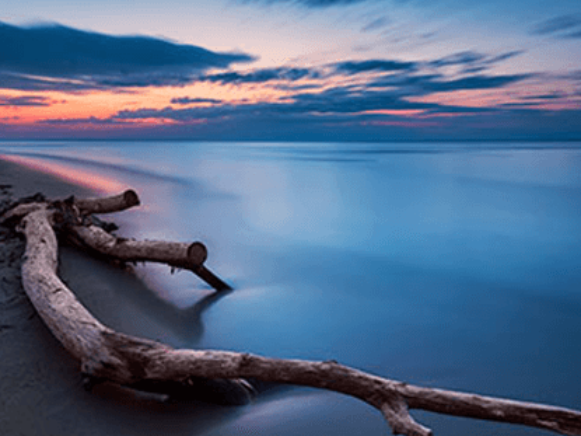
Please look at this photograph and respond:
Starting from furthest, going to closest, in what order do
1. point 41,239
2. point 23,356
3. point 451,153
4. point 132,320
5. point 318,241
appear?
point 451,153
point 318,241
point 41,239
point 132,320
point 23,356

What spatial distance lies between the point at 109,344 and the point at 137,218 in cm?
904

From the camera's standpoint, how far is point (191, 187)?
20.2 m

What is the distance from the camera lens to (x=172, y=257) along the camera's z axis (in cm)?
546

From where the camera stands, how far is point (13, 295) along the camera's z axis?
4553 mm

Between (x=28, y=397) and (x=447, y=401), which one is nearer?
(x=447, y=401)

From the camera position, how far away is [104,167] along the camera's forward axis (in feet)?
95.7

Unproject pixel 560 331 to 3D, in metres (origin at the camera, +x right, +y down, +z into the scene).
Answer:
(3.02, 1.27, 4.84)

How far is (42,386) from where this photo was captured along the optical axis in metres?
3.09

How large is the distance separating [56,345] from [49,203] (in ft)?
14.3

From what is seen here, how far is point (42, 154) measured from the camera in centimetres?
4138

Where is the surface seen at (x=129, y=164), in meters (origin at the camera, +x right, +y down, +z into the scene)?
(-11.44, -3.79, 33.61)

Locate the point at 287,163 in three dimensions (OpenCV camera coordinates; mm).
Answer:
(-153, -4949, 41563)

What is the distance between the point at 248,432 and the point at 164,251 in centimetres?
311

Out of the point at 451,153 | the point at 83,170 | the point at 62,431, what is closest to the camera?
the point at 62,431

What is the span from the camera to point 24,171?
16.2 m

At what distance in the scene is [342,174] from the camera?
29224 mm

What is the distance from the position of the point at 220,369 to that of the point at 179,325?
2.26 metres

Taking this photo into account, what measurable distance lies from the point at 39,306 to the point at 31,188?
970 centimetres

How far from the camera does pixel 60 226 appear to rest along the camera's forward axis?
21.7 feet

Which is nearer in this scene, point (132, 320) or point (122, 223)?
point (132, 320)

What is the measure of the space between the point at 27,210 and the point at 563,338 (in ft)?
24.6

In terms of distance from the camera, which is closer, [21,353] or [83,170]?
[21,353]
